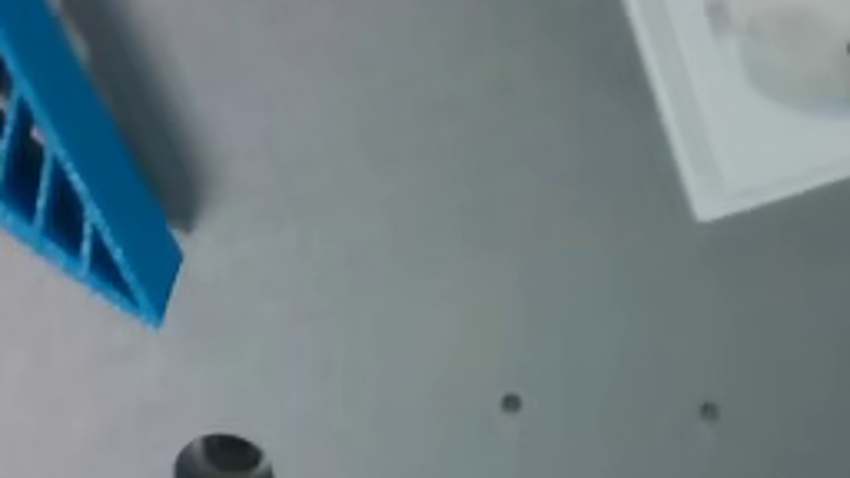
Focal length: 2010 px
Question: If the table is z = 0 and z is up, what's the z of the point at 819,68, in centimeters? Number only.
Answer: 3.8

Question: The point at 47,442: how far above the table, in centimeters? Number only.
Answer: 0.0

